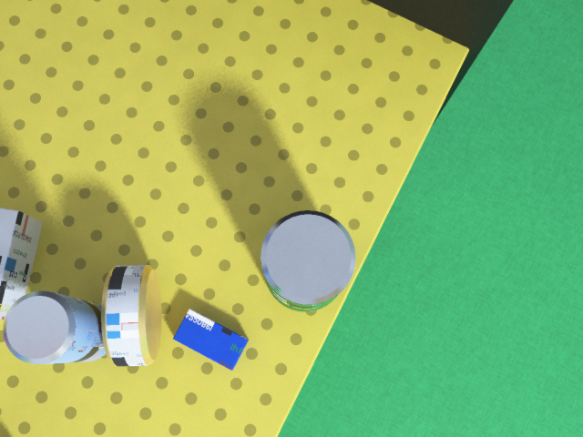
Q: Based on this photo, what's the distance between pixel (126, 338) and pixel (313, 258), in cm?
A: 16.3
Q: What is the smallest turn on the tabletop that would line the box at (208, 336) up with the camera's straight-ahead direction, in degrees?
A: 65
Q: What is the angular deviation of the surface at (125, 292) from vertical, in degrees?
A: 68
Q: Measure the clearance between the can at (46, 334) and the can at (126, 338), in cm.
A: 0.6
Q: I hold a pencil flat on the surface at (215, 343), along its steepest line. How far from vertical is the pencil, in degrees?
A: 90
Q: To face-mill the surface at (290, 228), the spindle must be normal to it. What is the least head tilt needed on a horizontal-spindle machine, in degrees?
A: 90
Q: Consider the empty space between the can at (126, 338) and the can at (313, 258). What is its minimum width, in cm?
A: 9.4
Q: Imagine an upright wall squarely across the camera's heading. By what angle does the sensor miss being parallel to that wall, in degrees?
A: 79
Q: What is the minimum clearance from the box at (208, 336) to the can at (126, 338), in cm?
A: 1.2
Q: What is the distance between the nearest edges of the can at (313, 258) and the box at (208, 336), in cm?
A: 4.3
